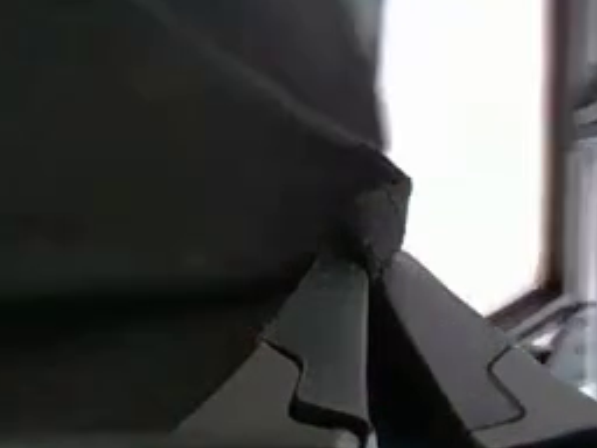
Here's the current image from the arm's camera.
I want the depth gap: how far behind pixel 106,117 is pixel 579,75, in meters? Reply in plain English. About 0.286 metres.
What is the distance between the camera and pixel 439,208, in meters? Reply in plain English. Close to 0.393 metres.
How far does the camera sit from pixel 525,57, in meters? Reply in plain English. Its depth is about 0.397 metres.
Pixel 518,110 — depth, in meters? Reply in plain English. It's roughly 0.407 metres from the lens.
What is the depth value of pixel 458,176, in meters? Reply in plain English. It's 0.393 metres away.
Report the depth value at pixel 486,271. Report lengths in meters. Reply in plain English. 0.433 metres from the camera.
